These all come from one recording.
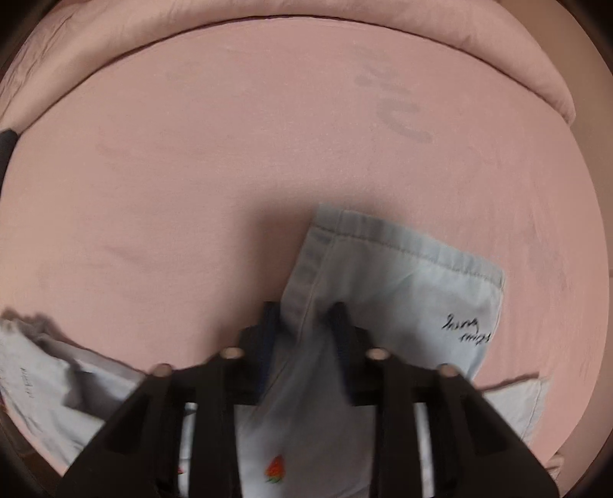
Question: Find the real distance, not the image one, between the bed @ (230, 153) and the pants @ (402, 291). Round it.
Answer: Measured point to point, the bed @ (230, 153) and the pants @ (402, 291) are 12 centimetres apart.

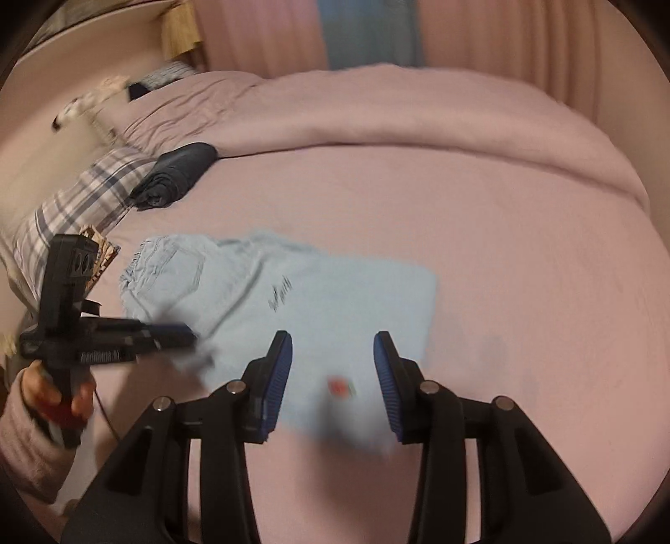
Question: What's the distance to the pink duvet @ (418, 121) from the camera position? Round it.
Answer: The estimated depth of the pink duvet @ (418, 121) from the camera is 42 centimetres.

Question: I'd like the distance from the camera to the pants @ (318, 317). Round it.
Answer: In this image, the depth of the pants @ (318, 317) is roughly 24 centimetres.

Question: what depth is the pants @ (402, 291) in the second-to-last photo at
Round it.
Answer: The estimated depth of the pants @ (402, 291) in the second-to-last photo from the camera is 12 centimetres.

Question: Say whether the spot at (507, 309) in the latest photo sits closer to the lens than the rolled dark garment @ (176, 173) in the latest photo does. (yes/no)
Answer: Yes.

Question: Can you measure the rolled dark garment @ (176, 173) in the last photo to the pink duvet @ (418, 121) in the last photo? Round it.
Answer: The pink duvet @ (418, 121) in the last photo lies at a distance from the rolled dark garment @ (176, 173) in the last photo of about 54 centimetres.

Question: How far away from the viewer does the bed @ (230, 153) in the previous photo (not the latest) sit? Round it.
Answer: Measured from the camera, the bed @ (230, 153) in the previous photo (not the latest) is 12 centimetres away.

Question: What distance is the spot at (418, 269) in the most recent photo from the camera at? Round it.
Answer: The spot at (418, 269) in the most recent photo appears at a camera distance of 26 centimetres.

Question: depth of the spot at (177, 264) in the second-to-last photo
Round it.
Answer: The estimated depth of the spot at (177, 264) in the second-to-last photo from the camera is 11 centimetres.

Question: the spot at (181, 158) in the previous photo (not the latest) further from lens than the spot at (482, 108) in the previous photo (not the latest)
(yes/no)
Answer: No.

